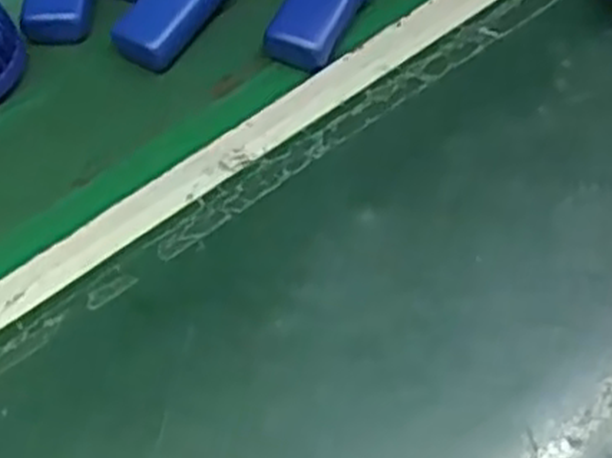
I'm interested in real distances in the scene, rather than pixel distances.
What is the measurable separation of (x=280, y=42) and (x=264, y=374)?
22.1cm

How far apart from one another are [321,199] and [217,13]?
17.7cm

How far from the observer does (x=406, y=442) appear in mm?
456

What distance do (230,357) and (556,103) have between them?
0.814 ft

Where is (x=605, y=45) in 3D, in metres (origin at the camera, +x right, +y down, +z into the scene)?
(0.186, -0.115, 0.572)

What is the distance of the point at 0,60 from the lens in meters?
0.563

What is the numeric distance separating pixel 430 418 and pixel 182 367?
130mm

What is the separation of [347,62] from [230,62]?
0.077m

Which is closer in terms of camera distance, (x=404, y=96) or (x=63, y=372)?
(x=63, y=372)

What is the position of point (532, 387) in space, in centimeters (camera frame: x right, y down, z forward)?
(11.4, 8.0, 46.7)

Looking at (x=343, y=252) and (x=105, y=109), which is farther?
(x=105, y=109)

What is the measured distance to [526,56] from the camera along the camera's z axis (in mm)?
577

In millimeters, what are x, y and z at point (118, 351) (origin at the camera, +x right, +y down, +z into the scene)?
(-100, 65, 478)

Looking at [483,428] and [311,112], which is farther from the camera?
[311,112]

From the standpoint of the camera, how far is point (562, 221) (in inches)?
20.26

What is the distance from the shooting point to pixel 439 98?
1.834 feet

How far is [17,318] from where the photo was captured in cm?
48.8

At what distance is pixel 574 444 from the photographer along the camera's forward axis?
450mm

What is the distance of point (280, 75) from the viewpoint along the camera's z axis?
58.4 cm

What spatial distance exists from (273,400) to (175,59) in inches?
9.55

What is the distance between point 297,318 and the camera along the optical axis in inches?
19.19
